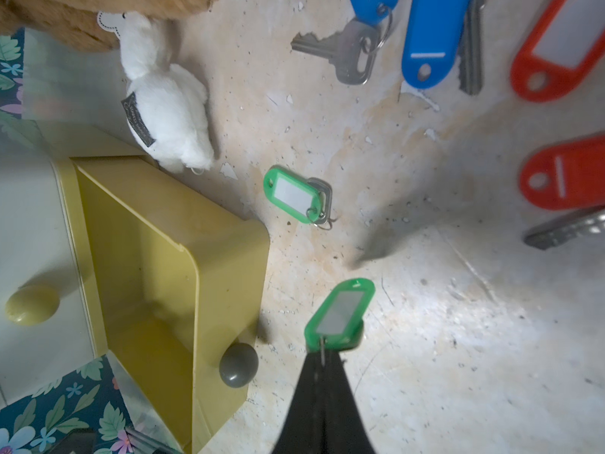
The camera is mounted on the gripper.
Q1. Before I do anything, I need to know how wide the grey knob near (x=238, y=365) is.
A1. 2.8 cm

